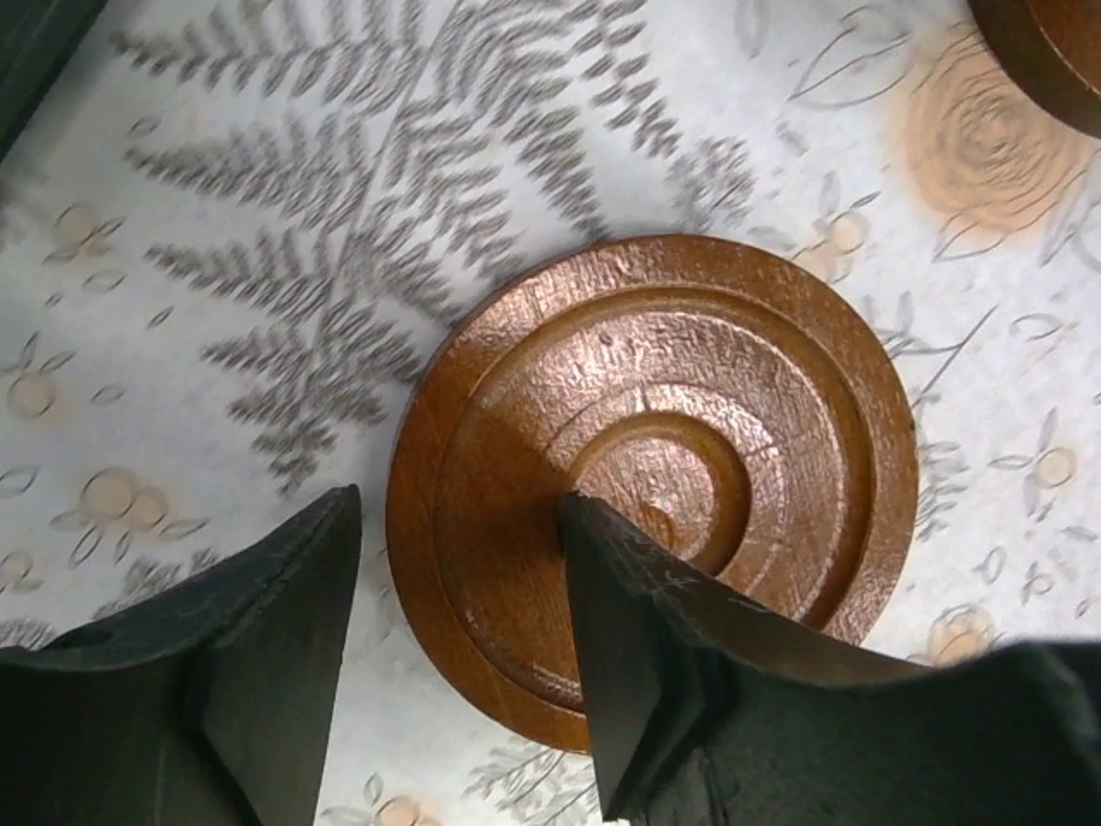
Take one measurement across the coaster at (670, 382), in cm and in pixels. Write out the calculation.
Real size ≈ 10.9 cm
Edge pixels: (394, 575), (895, 377)
Size in pixels = √((895 - 394)² + (575 - 377)²) = 539 px
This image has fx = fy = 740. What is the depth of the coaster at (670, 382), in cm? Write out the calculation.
Distance from the camera = focal length × real size / size in pixels = 740 × 10.9 / 539 = 15.0 cm
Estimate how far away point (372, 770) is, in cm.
16.5
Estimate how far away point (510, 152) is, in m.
0.14
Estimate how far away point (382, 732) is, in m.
0.16
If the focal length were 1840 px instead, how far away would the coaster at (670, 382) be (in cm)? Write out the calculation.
Distance from the camera = focal length × real size / size in pixels = 1840 × 10.9 / 539 = 37.2 cm
